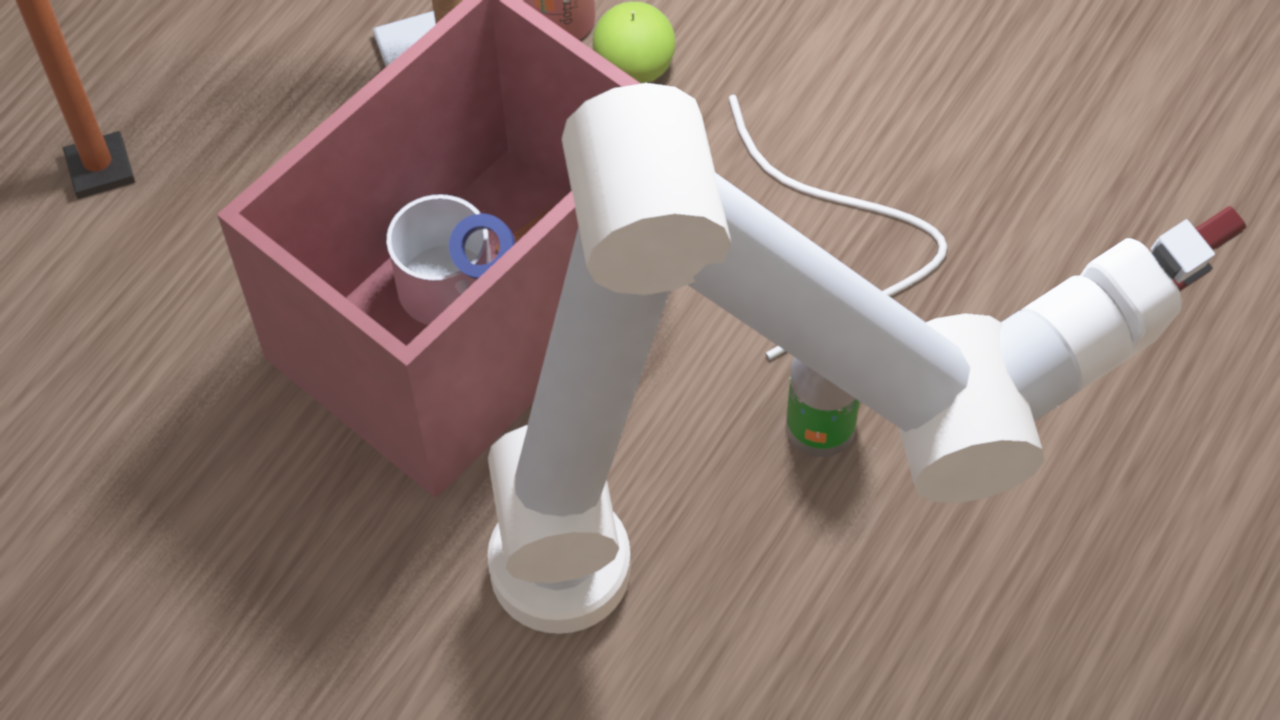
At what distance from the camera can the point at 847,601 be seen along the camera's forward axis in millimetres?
1708

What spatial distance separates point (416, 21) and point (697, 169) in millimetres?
794

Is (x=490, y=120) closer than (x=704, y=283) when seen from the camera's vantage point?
No

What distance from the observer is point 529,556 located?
1.58 metres

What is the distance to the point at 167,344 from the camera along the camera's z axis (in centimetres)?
183.2

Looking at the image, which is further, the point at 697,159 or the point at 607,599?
the point at 607,599

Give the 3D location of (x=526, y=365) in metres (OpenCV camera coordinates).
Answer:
(-0.091, 0.004, 1.740)

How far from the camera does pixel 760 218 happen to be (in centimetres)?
128.5

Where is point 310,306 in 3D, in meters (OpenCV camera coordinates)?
(-0.248, -0.040, 1.629)

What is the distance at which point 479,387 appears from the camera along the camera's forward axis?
5.553ft

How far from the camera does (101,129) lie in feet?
6.37

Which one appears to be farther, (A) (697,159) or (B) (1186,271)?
(B) (1186,271)

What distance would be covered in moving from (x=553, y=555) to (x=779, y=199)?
458 mm

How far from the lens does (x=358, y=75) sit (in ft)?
6.46

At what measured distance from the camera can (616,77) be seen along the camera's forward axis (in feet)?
5.54

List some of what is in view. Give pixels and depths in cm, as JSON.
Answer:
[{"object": "mug", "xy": [429, 255], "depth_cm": 186.4}]

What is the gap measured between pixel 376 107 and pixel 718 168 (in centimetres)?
35.0

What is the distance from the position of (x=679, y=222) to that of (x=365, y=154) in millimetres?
563
